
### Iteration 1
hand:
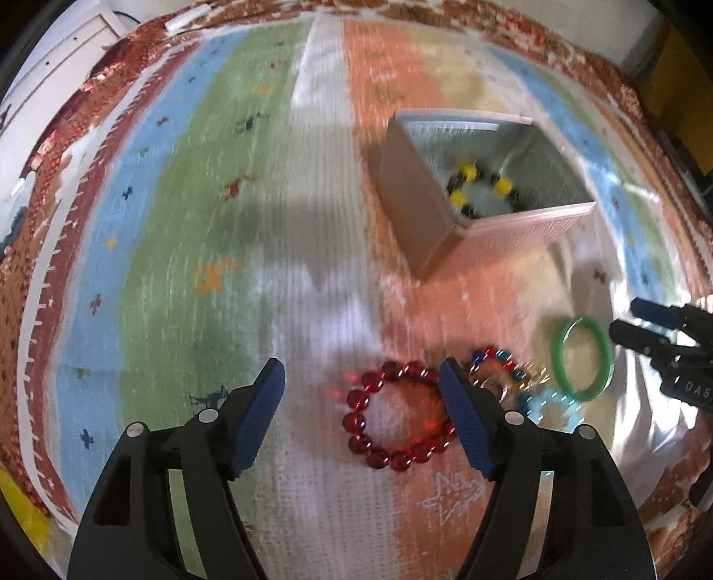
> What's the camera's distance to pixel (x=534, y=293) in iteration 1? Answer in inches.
7 inches
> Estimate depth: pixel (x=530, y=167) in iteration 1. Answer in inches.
8 inches

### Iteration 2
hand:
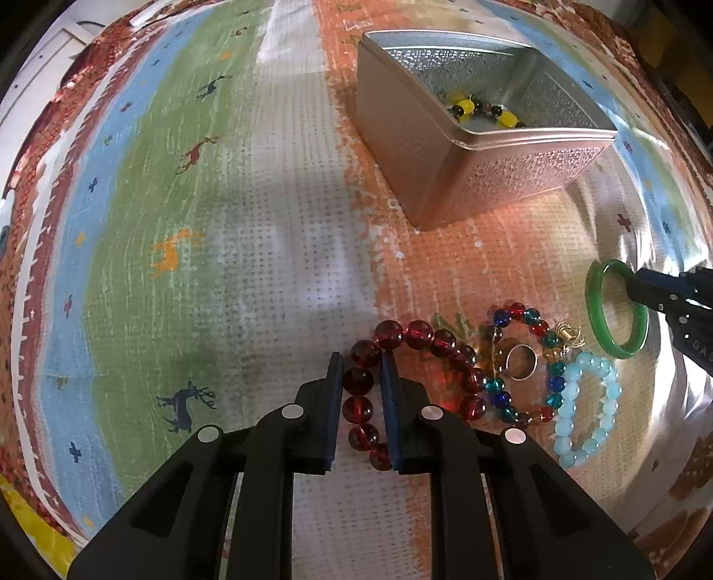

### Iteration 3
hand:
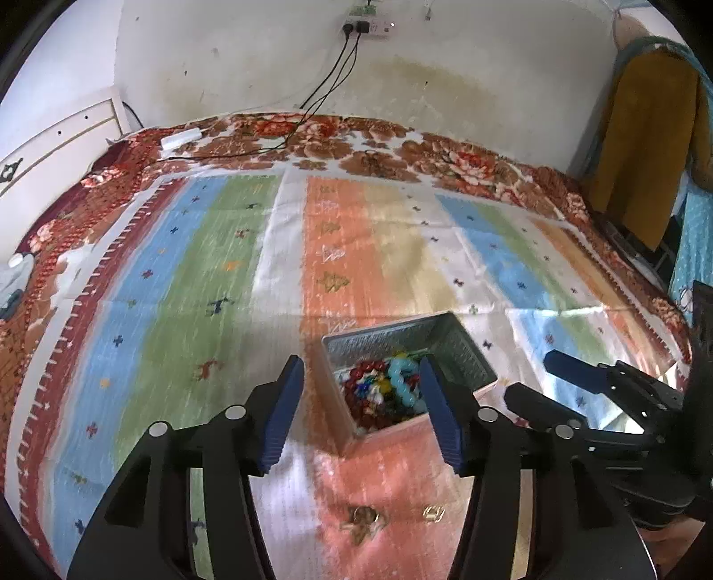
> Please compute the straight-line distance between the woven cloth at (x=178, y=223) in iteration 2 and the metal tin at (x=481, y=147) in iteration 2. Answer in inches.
6 inches
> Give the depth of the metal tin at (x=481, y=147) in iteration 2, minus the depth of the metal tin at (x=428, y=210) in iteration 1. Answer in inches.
-2 inches

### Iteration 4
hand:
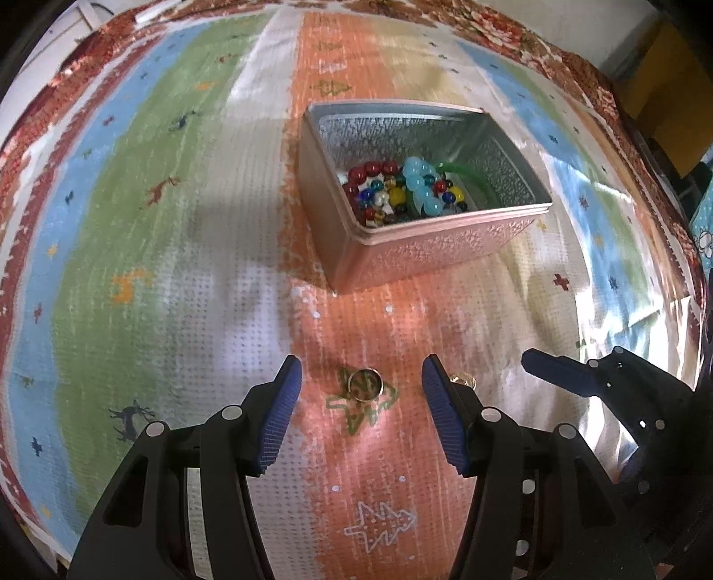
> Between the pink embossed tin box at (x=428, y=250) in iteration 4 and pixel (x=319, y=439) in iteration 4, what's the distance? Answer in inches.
5 inches
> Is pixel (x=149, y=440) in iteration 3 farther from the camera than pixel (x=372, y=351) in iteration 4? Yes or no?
No
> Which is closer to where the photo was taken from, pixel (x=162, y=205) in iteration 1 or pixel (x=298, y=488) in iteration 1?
Pixel (x=298, y=488) in iteration 1
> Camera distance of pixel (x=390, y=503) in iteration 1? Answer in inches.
5 inches
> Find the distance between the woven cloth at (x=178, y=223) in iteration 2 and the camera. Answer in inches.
5 inches
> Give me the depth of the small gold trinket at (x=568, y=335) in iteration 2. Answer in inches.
5 inches
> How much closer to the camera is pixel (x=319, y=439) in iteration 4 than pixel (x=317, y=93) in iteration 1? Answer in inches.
4 inches
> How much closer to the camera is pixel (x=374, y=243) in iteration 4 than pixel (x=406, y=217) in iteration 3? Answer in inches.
17 inches
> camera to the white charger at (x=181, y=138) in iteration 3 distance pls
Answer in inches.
25 inches
